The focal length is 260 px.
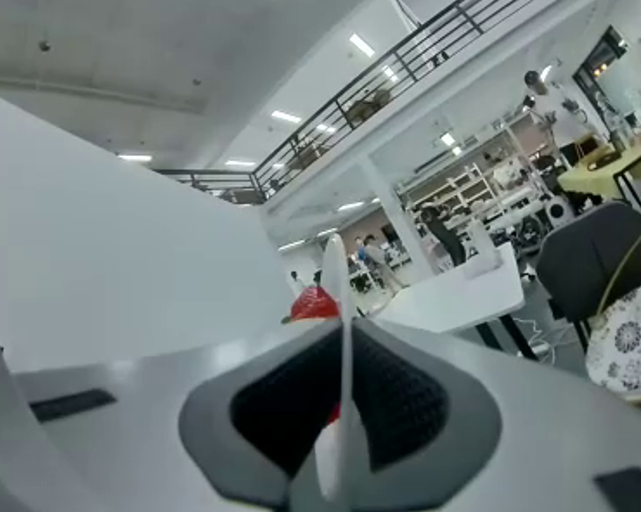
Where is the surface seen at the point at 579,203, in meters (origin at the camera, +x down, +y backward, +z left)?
(-0.465, -2.331, -3.220)

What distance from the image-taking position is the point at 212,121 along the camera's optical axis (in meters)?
5.594

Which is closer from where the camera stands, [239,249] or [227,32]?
[239,249]

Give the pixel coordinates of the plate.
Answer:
(335, 277)

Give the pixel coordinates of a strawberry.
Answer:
[312, 307]

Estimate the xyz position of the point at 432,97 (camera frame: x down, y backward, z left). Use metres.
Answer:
(-2.177, -2.990, -1.574)

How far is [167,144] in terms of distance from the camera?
584.7 centimetres

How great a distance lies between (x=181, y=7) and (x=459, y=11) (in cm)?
450.4

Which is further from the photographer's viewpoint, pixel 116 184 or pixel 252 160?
pixel 252 160

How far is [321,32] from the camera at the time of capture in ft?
12.429

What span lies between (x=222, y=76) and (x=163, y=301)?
15.883 ft

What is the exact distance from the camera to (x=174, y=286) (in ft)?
6.293

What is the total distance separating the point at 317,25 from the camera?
3.639 meters

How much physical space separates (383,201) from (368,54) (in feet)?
14.054

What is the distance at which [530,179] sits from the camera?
8.995 ft

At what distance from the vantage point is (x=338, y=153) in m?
3.927

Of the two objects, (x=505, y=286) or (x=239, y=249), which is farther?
(x=239, y=249)

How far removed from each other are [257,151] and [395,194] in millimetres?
5547

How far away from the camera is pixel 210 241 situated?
93.99 inches
